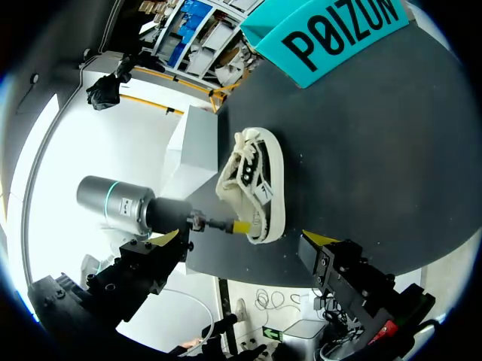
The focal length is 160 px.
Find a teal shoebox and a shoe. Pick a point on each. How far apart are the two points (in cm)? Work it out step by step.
Teal shoebox: at (305, 52), depth ≈ 21.6 cm
Shoe: at (251, 178), depth ≈ 29.2 cm
Gap in the image plane ≈ 26.5 cm
Depth gap = 29.2 − 21.6 = 7.6 cm
Total distance = √(gap in the image plane² + depth gap²) = √(26.5² + 7.6²) = 27.6 cm
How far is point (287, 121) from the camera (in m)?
0.338
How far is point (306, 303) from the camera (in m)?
0.713
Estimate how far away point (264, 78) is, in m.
0.442
